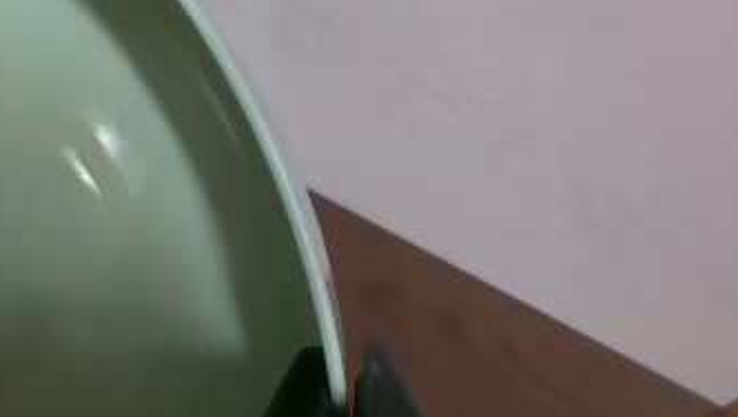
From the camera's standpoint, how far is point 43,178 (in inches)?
4.65

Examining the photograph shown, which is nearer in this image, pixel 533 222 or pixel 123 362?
pixel 123 362

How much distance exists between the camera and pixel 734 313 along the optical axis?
795 millimetres

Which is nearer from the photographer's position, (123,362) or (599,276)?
(123,362)

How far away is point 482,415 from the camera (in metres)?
0.605

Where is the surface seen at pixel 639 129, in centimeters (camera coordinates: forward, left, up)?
(61.5, -22.8, 6.7)

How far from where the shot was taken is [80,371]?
0.122 m

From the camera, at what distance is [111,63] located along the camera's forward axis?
11.4 centimetres

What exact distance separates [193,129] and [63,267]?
0.110 ft

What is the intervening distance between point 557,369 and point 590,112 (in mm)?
267

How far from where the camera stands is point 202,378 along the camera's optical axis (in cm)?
11.6

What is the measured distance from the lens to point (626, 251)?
719 mm

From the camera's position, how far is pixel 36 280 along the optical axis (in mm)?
122

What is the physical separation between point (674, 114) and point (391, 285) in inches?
10.94

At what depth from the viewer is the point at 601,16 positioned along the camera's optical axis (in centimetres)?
53.8

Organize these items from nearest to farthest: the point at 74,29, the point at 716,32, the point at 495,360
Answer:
1. the point at 74,29
2. the point at 716,32
3. the point at 495,360

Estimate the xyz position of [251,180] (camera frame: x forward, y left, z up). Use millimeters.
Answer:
(110, 18, 4)

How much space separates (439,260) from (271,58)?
0.273 m

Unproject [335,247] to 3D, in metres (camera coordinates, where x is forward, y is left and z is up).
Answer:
(0.615, 0.029, -0.032)

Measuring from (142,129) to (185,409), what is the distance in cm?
4.6

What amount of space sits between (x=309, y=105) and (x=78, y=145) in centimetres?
46.7

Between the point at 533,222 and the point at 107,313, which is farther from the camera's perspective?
the point at 533,222

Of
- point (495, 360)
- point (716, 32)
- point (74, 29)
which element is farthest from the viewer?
point (495, 360)
